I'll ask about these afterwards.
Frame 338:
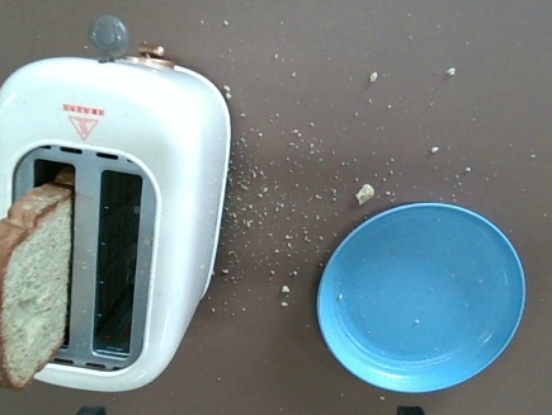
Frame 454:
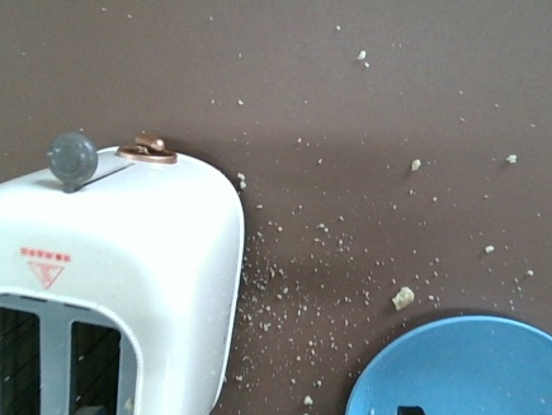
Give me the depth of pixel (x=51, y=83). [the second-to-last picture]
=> 283mm
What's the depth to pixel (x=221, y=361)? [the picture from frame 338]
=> 507mm
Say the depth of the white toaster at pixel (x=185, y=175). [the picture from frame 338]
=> 302mm
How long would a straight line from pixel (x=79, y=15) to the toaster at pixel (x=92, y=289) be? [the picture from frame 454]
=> 225mm
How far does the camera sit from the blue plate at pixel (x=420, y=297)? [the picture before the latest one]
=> 479mm
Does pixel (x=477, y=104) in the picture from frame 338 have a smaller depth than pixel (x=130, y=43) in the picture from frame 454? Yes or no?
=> no
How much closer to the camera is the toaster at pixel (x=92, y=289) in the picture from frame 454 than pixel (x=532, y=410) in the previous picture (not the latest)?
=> 288mm
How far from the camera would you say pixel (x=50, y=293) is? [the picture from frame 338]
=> 297mm
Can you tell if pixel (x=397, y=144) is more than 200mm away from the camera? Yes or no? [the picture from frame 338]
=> yes
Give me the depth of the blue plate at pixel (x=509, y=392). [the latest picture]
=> 386mm
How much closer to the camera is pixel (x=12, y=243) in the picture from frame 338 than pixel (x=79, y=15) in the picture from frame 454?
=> 109mm
